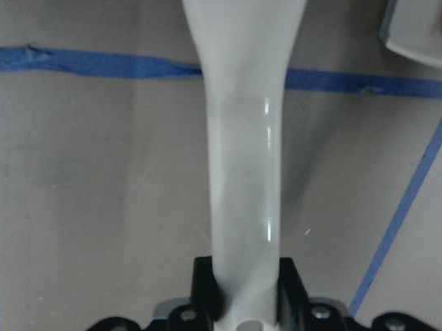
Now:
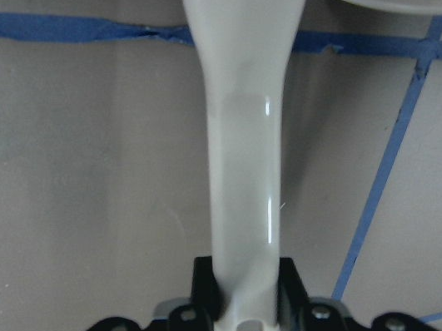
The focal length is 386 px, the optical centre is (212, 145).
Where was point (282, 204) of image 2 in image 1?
[307, 230]
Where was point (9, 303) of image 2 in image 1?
[42, 314]
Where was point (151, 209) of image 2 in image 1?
[184, 231]
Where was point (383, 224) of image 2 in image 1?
[399, 252]
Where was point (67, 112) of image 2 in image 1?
[117, 141]
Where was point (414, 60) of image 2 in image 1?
out of view
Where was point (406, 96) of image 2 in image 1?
[435, 134]
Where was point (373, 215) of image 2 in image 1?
[391, 243]
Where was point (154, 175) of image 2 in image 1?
[191, 200]
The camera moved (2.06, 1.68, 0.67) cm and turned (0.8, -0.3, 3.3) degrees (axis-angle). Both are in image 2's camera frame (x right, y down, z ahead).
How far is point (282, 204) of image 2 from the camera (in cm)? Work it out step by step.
Same point in image 1: (307, 230)
Lens distortion: small
Without the rotation = (307, 230) rotated by (-0.8, 0.3, -3.3) degrees = (314, 230)
Parallax in x = 314 − 282 = 32 px
Pixels from centre = 314 − 212 = 102 px
Depth = (focal length × move right − pixels from centre × move ahead) / parallax = (386 × 2.06 − 102 × 0.67) / 32 = (795.16 − 68.34) / 32 = 726.82 / 32 = 22.7 cm
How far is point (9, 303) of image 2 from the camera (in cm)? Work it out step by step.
Same point in image 1: (42, 314)
Lens distortion: small
Without the rotation = (42, 314) rotated by (-0.8, 0.3, -3.3) degrees = (54, 330)
Parallax in x = 54 − 9 = 45 px
Pixels from centre = 54 − 212 = -158 px
Depth = (focal length × move right − pixels from centre × move ahead) / parallax = (386 × 2.06 − (-158) × 0.67) / 45 = (795.16 − (-105.86)) / 45 = 901.02 / 45 = 20.0 cm
